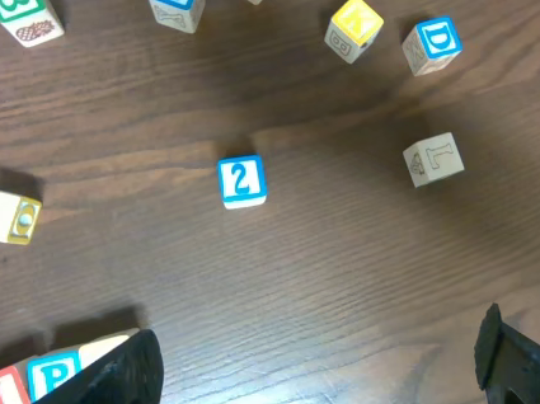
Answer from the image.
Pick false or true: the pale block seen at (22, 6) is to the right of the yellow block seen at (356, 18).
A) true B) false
B

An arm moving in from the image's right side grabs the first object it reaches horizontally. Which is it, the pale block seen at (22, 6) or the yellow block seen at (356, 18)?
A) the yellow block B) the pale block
A

